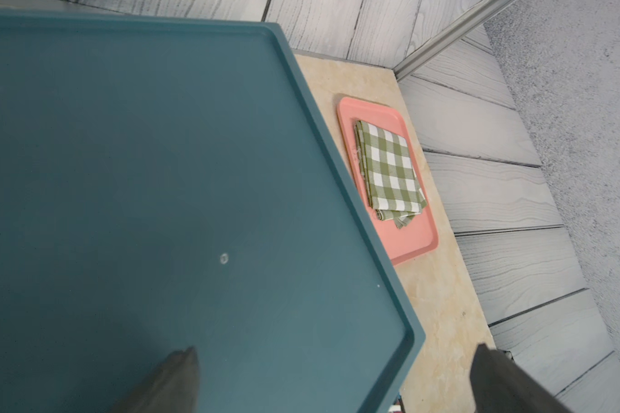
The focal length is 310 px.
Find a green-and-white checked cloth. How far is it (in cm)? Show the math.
Position in the image: (394, 193)
Opposite edges: (372, 124), (405, 225)
Size in pixels = √((405 - 372)² + (225 - 124)²) = 106 px
True size ≈ 19.6 cm
Distance from the camera = focal length · true size / size in pixels = 310 · 19.6 / 106 = 57.3 cm
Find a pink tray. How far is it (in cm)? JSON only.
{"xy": [412, 240], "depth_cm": 60.6}
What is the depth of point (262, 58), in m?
0.171
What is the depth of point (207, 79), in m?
0.144
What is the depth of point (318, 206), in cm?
16.7
